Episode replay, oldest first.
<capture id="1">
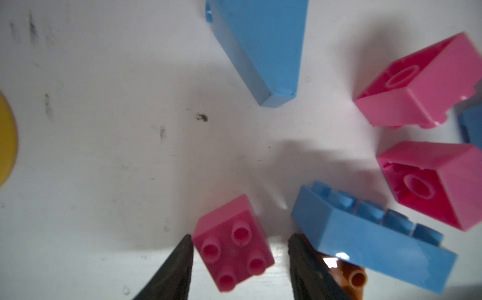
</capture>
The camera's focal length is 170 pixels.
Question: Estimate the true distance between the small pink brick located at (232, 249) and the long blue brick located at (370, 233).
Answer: 62mm

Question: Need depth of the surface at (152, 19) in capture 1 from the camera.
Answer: 91mm

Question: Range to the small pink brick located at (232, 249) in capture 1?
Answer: 82mm

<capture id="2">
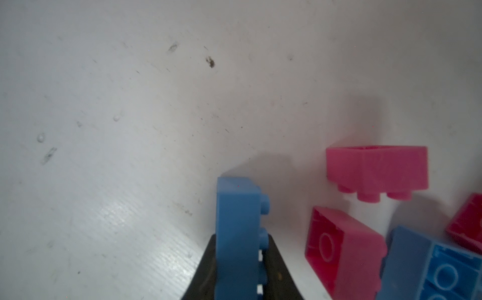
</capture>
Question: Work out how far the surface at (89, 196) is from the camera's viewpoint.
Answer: 101mm

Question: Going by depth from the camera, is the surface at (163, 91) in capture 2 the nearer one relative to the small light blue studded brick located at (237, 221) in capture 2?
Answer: no

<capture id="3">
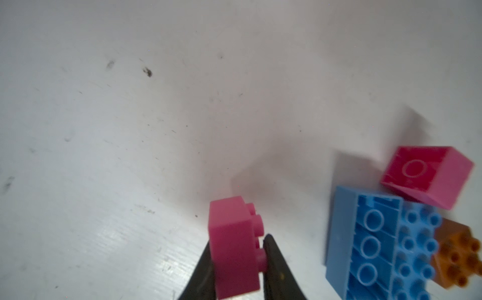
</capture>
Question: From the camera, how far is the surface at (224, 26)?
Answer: 117mm

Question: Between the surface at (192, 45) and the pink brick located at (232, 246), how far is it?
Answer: 116mm

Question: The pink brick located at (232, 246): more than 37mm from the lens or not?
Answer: yes

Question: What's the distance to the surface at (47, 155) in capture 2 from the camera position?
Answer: 99mm

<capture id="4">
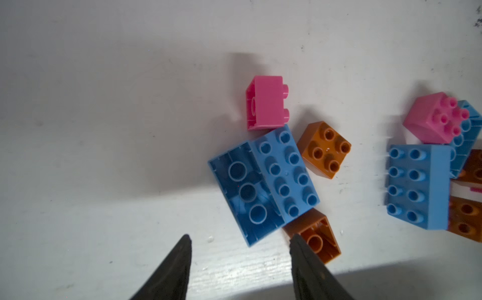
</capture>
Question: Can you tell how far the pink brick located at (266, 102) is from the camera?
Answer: 111mm

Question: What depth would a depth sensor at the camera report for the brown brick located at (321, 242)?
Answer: 128mm

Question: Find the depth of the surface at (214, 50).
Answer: 136mm

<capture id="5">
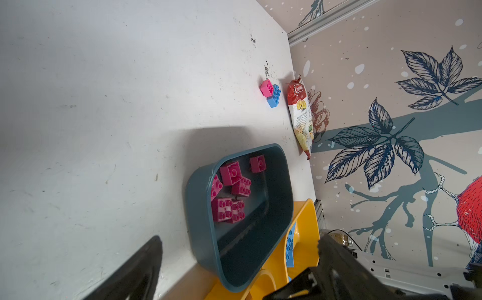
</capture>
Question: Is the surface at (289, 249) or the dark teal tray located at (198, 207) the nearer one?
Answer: the dark teal tray located at (198, 207)

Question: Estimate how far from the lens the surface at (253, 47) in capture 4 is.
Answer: 141mm

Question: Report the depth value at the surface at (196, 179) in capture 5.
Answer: 221mm

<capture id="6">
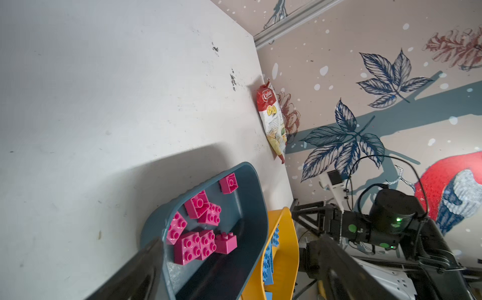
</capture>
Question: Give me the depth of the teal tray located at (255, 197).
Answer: 375mm

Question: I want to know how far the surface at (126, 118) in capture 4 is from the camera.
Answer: 126mm

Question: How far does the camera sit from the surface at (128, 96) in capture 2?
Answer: 101mm

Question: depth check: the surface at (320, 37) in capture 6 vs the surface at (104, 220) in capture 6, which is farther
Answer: the surface at (320, 37) in capture 6

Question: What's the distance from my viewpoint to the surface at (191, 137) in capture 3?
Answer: 115mm

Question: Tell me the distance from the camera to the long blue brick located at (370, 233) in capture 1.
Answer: 73mm

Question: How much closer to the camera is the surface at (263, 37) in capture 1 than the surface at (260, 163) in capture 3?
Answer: 51mm

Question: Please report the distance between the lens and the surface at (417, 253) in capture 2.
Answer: 92mm

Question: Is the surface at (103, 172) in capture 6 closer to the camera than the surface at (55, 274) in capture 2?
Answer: no

